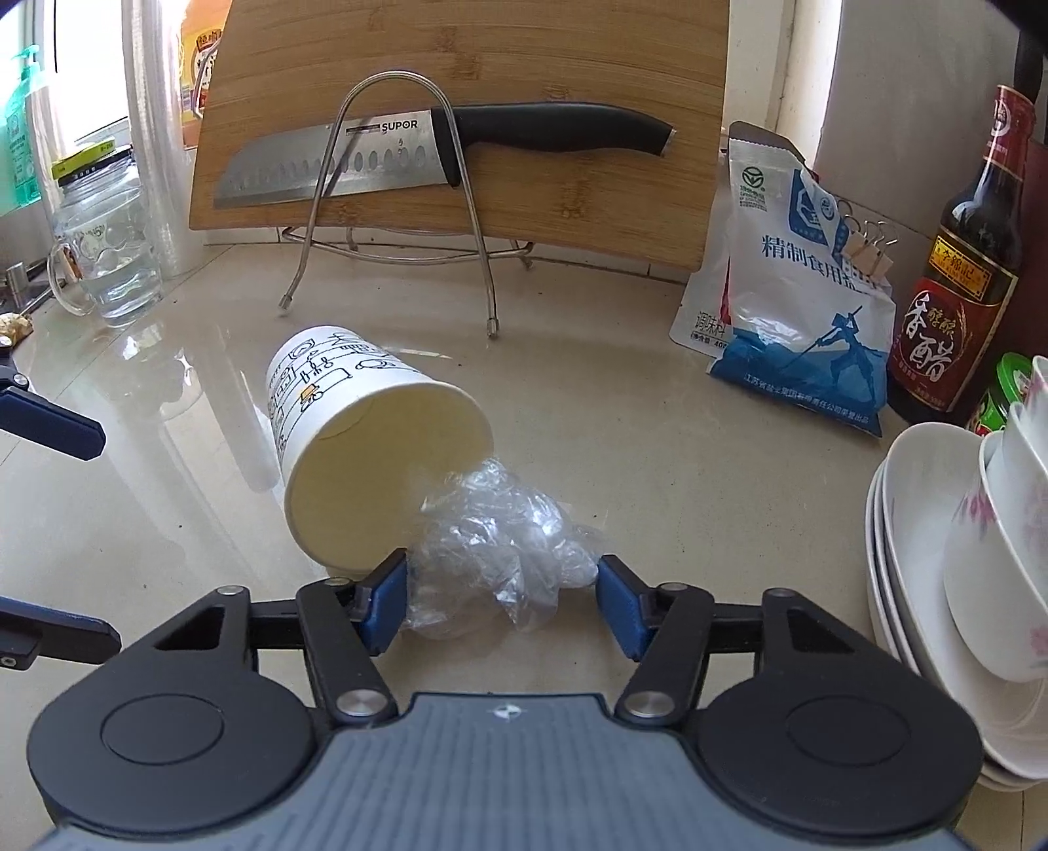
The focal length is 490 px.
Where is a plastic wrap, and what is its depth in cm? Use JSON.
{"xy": [496, 544], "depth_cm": 12.8}
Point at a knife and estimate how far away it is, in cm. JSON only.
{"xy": [405, 148], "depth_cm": 23.3}
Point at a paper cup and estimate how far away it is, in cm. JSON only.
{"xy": [351, 512], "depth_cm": 12.8}
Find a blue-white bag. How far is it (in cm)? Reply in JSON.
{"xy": [813, 323], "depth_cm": 22.0}
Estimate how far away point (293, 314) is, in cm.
28.9
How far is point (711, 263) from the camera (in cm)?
26.4
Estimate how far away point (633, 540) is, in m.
0.181
